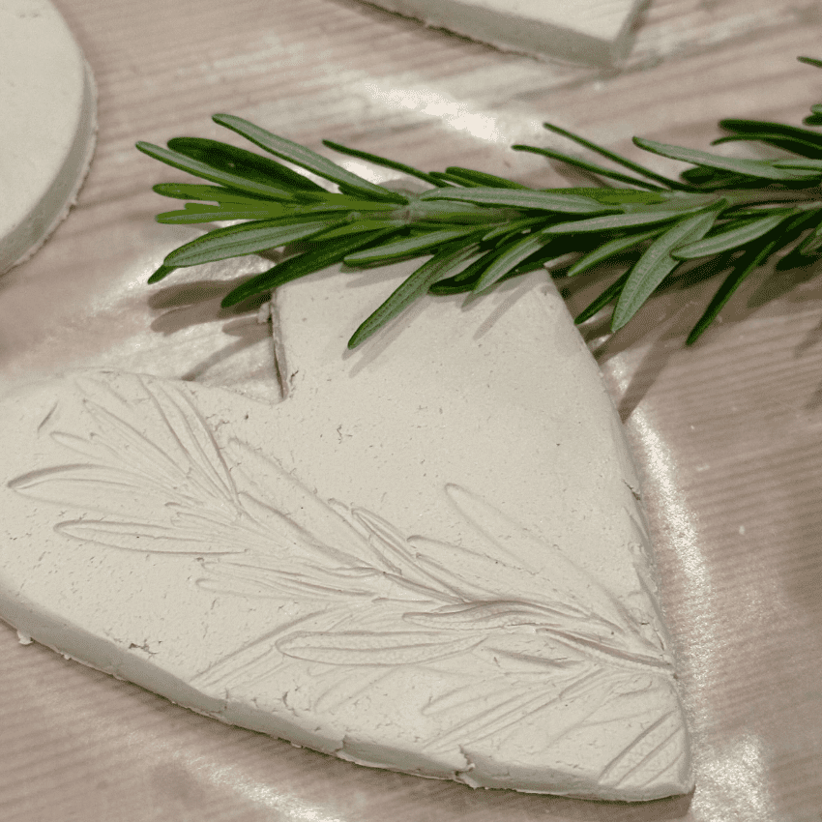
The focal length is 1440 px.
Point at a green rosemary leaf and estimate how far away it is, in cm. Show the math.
Position in the image: (271, 210)
Opposite edges: (156, 220), (403, 207)
Span in pixels = √((403 - 156)² + (220 - 207)²) = 247 px
True span ≈ 2.7 cm
Depth = focal length × true span / span in pixels = 1440 × 2.7 / 247 = 15.7 cm
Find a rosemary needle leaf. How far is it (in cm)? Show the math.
Position in the image: (521, 200)
Opposite edges: (424, 192), (607, 207)
Span in pixels = √((607 - 424)² + (207 - 192)²) = 184 px
True span ≈ 2.0 cm
Depth = focal length × true span / span in pixels = 1440 × 2.0 / 184 = 15.7 cm
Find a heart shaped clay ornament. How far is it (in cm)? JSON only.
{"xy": [350, 541], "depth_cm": 15.0}
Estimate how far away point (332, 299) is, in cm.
16.1
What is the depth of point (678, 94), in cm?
18.1
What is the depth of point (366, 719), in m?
0.15
